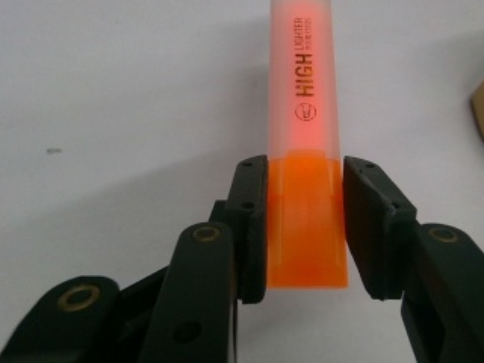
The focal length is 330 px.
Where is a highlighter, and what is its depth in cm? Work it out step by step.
Pixel: (306, 136)
Edges: (269, 144), (338, 144)
Apparent size = 338 - 269 = 69 px
True size ≈ 2.1 cm
Distance = focal length · true size / apparent size = 330 · 2.1 / 69 = 10.0 cm
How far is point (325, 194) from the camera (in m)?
0.095
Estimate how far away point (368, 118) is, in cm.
17.6
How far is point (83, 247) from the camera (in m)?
0.127
